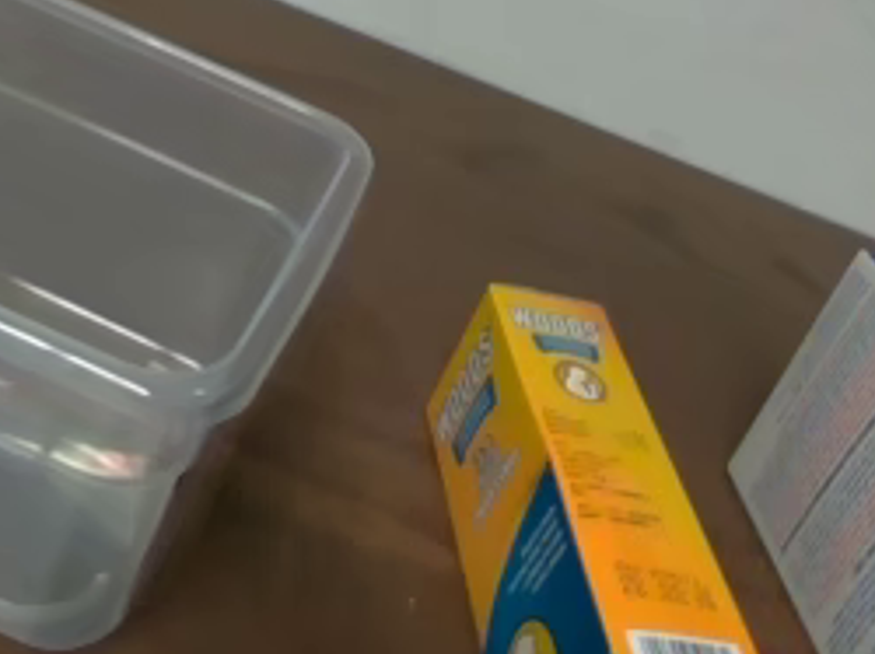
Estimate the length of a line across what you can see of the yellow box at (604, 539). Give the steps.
Physical span ~ 6.7 cm
Endpoints: (463, 571), (699, 519)
Span in the image = sqrt((699 - 463)**2 + (571 - 519)**2) = 242 px
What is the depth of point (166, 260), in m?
0.347
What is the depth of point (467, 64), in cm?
61.2
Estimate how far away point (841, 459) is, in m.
0.346
